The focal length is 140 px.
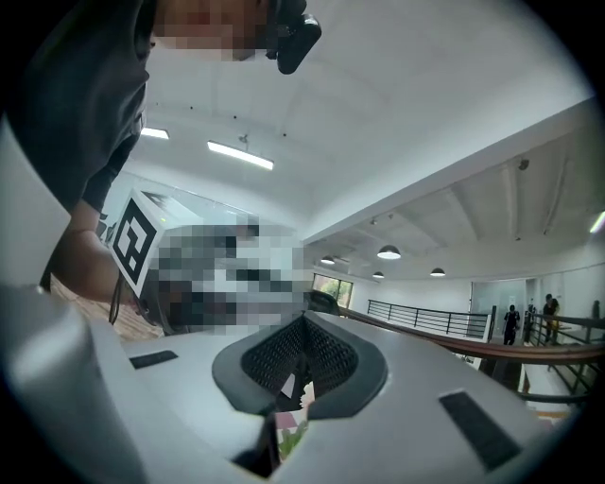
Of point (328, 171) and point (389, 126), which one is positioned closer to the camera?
point (389, 126)

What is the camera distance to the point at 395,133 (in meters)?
1.243

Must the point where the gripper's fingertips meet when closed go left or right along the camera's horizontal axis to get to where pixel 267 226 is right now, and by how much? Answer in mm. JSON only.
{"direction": "left", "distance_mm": 815}

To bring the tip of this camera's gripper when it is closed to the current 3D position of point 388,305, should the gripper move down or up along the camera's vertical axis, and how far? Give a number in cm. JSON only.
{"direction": "down", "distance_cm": 258.5}

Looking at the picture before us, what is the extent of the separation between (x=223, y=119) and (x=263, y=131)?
852 mm

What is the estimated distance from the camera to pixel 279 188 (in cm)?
331.7

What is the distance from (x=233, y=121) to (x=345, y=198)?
8.334ft

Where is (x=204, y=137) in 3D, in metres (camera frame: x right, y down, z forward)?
(-2.171, -2.301, 2.360)

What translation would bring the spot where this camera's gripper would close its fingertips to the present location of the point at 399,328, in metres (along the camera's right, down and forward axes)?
(0.705, 0.577, 0.722)

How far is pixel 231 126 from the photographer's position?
2.150 metres

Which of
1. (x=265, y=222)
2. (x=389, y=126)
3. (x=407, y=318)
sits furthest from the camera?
(x=407, y=318)

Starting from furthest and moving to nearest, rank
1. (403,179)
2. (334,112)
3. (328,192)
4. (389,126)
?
(328,192)
(334,112)
(389,126)
(403,179)

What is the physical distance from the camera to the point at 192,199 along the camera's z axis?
9.162 feet

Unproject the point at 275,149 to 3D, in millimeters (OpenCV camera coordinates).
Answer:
(-557, -1858, 2568)

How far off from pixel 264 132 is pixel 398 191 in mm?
2516

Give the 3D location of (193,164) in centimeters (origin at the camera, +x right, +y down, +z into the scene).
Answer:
(-269.6, -189.0, 274.8)

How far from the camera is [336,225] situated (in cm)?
209.7

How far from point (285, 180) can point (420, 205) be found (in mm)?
3106

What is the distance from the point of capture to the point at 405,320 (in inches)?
165.02

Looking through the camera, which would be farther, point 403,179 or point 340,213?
point 340,213

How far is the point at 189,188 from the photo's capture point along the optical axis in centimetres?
275.5

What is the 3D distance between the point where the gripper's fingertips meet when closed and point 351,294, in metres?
6.392

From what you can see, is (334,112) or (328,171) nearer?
(334,112)

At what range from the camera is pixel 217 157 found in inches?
109.27

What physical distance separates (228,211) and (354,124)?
302.9 centimetres

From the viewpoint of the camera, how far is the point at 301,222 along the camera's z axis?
11.375 feet

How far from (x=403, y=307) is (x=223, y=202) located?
21.898ft
